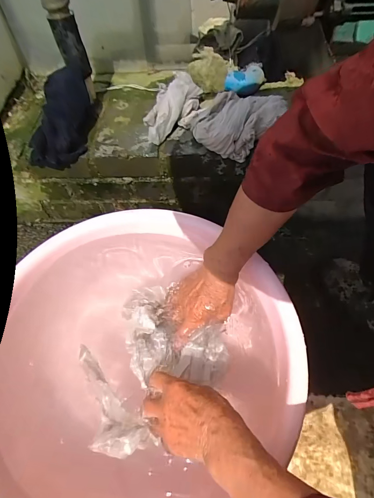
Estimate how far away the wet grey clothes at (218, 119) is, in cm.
49.6
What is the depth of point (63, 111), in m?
0.485
